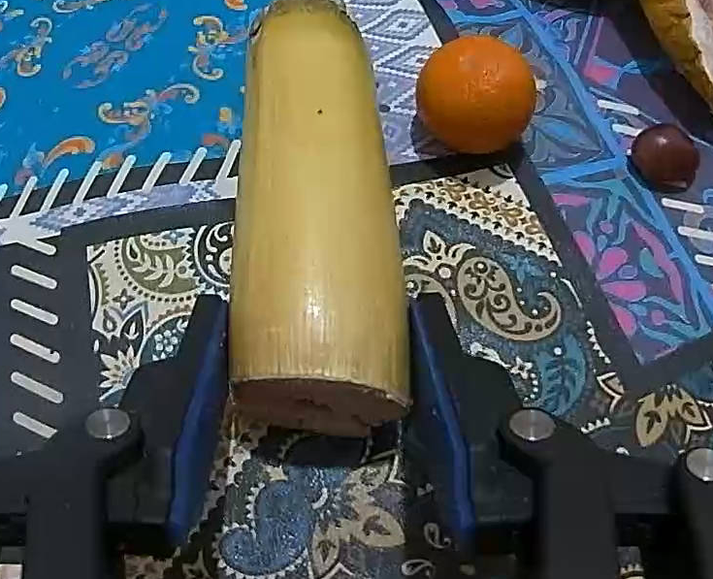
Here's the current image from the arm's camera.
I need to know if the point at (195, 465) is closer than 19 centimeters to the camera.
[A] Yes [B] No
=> A
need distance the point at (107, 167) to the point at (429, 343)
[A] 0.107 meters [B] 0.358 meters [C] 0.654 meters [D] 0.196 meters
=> A
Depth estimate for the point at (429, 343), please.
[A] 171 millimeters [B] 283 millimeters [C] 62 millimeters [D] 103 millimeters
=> D
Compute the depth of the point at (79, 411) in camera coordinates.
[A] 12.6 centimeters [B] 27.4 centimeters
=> A
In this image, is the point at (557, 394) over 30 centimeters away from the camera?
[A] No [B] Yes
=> A
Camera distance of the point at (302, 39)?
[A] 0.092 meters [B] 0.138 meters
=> B
